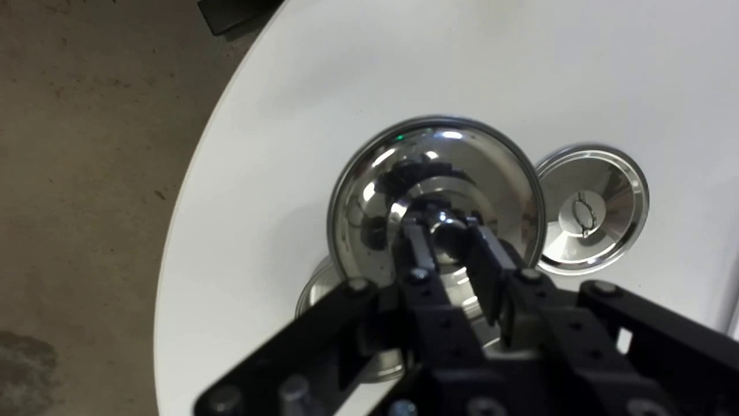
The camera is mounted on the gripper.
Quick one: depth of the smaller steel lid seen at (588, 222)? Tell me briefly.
I'd estimate 0.315 meters.
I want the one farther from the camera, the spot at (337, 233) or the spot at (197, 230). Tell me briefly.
The spot at (197, 230) sits farther back.
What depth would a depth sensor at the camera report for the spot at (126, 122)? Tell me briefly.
Around 1.004 meters.
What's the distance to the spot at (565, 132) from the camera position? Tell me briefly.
Roughly 0.301 meters.
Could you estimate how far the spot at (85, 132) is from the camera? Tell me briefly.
The camera is 1.006 meters from the spot at (85, 132).
